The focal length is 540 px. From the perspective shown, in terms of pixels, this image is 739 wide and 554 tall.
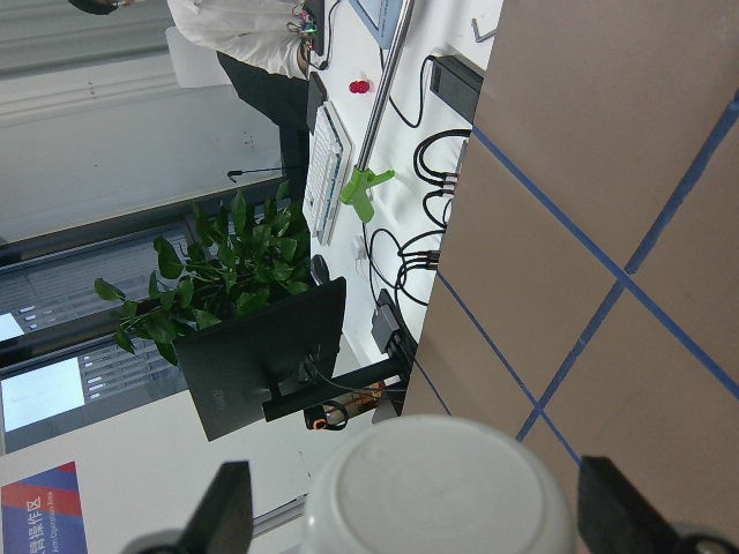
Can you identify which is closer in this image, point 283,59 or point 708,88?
point 708,88

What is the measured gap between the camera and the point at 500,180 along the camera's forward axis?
578 millimetres

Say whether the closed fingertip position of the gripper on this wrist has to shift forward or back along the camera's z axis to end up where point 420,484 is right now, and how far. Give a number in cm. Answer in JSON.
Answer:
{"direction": "back", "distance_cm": 5.0}

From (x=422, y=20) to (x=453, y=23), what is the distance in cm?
7.5

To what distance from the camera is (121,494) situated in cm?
229.4

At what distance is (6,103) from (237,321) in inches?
118.53

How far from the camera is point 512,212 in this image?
1.890 ft

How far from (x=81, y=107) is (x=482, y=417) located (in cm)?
332.4

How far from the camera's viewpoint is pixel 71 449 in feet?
7.95

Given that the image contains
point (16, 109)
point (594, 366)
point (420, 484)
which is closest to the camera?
point (420, 484)

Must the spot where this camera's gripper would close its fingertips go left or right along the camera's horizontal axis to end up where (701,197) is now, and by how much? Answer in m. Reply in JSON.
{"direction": "right", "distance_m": 0.220}

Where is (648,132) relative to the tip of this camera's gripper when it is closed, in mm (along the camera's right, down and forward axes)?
(194, -166, 239)

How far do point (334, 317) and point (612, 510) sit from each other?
936 millimetres

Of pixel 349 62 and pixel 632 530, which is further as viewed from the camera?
pixel 349 62

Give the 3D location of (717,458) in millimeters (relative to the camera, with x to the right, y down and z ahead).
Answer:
(279, 147, 431)

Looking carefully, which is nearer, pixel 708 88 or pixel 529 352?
pixel 708 88

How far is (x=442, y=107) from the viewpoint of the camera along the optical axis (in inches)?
30.17

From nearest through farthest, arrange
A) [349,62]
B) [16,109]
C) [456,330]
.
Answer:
[456,330] → [349,62] → [16,109]

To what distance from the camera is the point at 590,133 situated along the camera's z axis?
0.45 m

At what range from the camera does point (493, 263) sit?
0.64 m

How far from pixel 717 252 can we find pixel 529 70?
228 millimetres

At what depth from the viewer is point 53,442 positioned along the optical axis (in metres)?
2.45

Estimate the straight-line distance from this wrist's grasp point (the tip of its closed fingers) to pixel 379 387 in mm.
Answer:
1104

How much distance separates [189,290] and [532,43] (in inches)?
104.53

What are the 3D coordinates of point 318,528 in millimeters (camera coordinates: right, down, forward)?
(-11, 51, 109)

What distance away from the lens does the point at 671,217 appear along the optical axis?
1.322ft

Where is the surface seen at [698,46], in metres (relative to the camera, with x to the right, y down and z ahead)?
(0.212, -0.150, 0.347)
